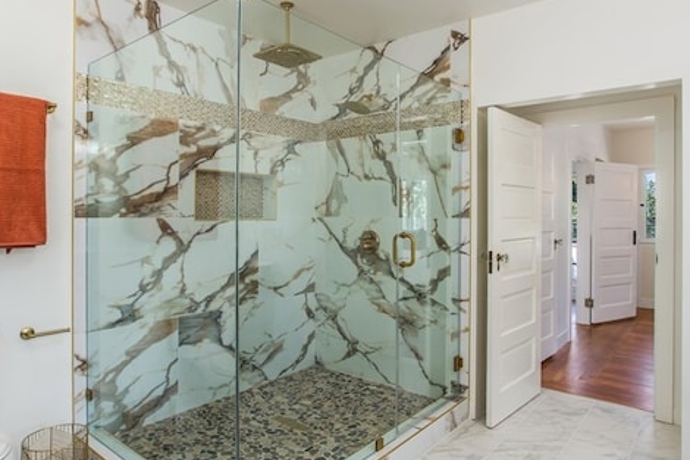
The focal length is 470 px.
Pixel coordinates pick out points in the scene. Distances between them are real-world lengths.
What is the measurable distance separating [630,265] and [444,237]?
153 inches

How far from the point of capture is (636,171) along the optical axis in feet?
18.9

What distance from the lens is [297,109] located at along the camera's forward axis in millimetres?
2696

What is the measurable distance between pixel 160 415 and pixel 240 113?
1572mm

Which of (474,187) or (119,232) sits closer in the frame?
(119,232)

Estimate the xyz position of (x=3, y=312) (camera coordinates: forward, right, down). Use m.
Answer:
(2.14, -1.52, 0.37)

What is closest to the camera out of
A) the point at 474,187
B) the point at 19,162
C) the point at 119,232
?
the point at 19,162

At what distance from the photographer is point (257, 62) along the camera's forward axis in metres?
2.27

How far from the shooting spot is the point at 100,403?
2452 mm

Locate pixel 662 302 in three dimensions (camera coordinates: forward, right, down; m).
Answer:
(2.78, 1.93, 0.44)

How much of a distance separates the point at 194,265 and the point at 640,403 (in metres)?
2.92

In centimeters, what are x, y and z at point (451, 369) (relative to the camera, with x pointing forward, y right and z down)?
(295, 68, 89)

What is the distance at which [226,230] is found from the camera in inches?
83.1

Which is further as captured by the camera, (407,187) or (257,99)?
(407,187)

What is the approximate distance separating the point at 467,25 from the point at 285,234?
1.70 metres

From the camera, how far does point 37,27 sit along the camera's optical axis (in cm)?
222

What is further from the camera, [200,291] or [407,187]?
[407,187]

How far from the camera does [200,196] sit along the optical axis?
7.51ft

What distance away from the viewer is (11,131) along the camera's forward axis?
6.64 feet

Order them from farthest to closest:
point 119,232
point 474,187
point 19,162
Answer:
point 474,187 > point 119,232 > point 19,162

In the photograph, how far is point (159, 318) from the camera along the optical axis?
2458 mm

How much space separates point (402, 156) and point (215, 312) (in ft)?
4.56

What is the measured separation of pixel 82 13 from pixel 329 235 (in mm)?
1720
